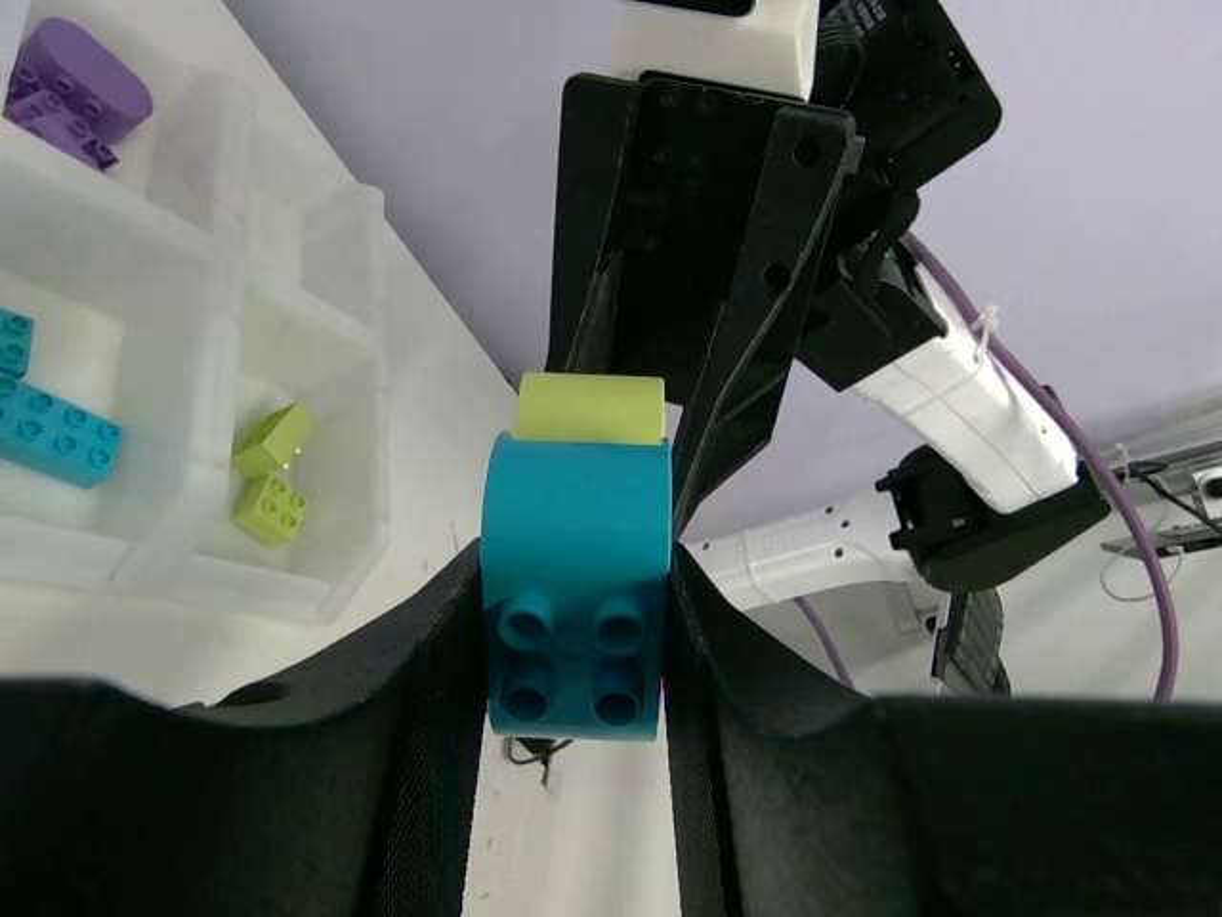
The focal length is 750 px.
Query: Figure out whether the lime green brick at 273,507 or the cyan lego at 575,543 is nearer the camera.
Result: the cyan lego
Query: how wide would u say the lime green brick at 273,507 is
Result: 37 mm
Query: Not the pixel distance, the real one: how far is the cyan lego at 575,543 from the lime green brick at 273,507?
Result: 392 mm
